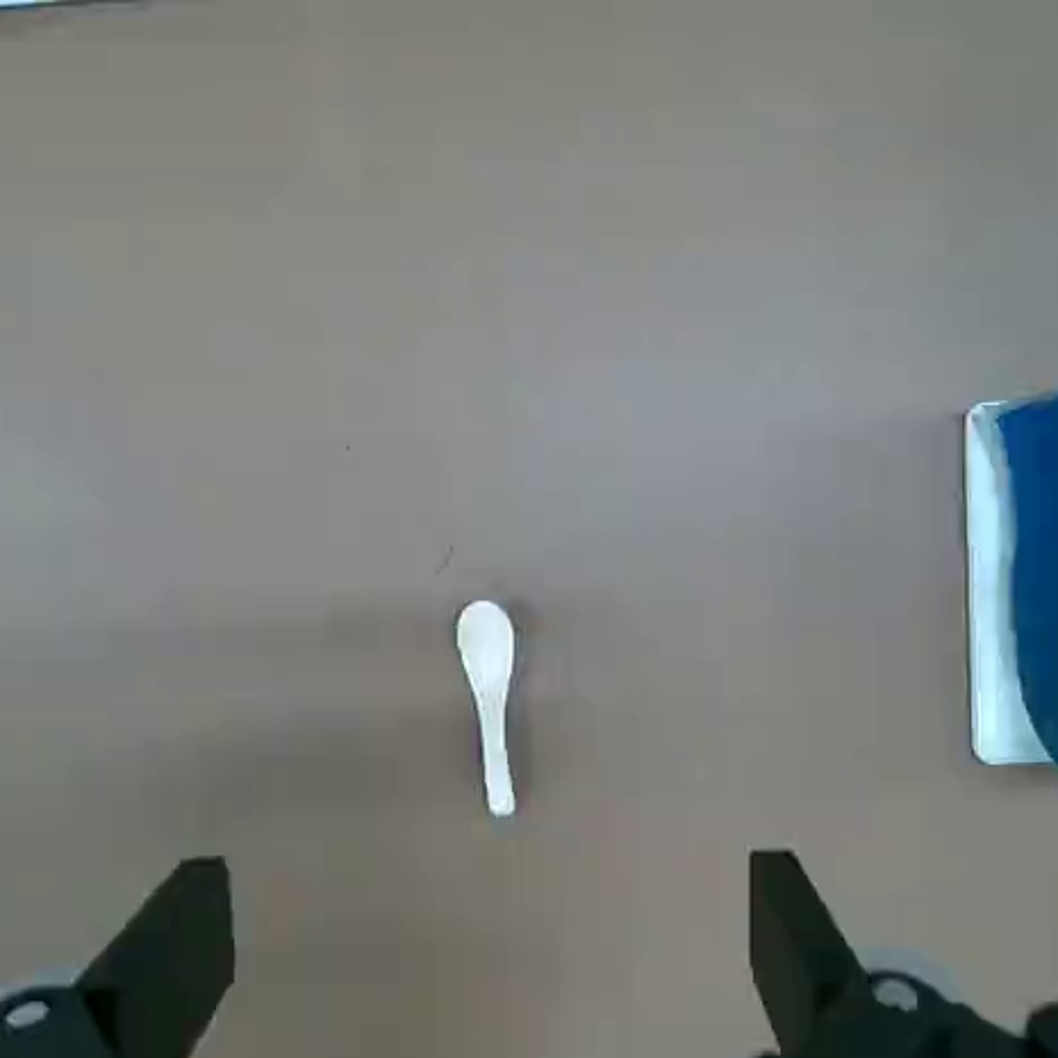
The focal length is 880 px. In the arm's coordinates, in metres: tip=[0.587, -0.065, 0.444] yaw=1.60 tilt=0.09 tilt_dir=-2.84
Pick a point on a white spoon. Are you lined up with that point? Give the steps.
White spoon: pixel (485, 631)
Spot straight below the gripper: (551, 609)
Offset right in the picture ≈ -0.042 m
Offset up in the picture ≈ -0.012 m
Picture right, in the arm's axes = (cos(yaw), sin(yaw)) = (cos(1.60), sin(1.60)) = (-0.029, 1.000)
Picture up, in the arm's axes = (-sin(yaw), cos(yaw)) = (-1.000, -0.029)
Move = offset right · picture right + offset up · picture up = -0.042 · (-0.029, 1.000) + (-0.012) · (-1.000, -0.029) = (0.013, -0.042) m
New position = tip + move = (0.587, -0.065) + (0.013, -0.042) = (0.600, -0.107) m
Distance to move = √(0.013² + (-0.042)²) = 0.044 m
Lined up (within 0.02 m)? 0.044 ≥ 0.02, so no
